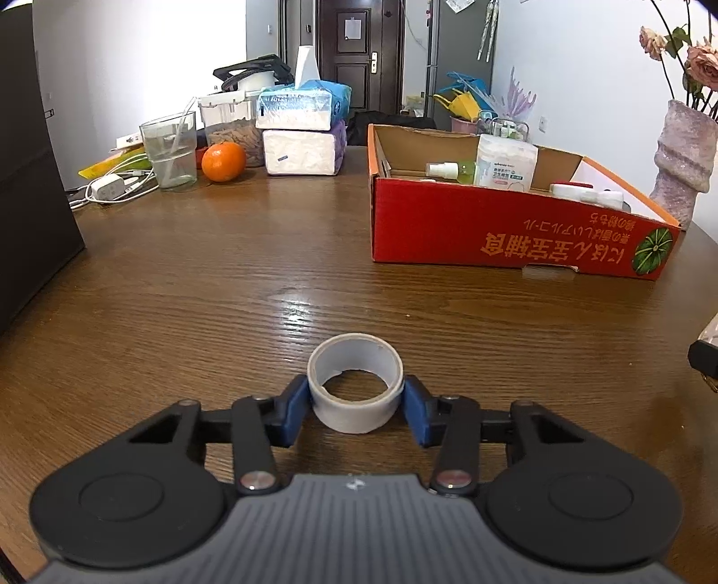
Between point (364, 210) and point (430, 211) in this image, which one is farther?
point (364, 210)

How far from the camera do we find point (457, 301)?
232mm

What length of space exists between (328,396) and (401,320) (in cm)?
9.5

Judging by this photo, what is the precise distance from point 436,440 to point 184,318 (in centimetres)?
18.8

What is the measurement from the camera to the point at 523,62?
1.602 meters

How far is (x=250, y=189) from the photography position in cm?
39.8

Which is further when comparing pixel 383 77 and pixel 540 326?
pixel 383 77

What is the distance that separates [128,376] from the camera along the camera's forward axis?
0.171 meters

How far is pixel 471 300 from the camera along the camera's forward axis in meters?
0.232

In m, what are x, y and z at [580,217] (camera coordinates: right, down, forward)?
(0.182, -0.067, 0.224)

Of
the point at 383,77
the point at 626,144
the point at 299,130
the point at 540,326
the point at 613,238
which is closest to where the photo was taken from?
the point at 540,326

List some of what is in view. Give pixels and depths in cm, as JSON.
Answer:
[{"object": "tape roll", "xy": [356, 387], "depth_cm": 17.0}, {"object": "tabletop", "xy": [225, 279], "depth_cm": 24.9}]

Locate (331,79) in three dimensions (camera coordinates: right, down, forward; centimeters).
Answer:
(-35.5, -303.8, 390.1)

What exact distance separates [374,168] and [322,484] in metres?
0.218

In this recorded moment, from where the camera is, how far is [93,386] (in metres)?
0.161

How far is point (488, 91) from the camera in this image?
235.7 cm

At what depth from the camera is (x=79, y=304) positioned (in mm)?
221

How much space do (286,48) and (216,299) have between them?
3848mm
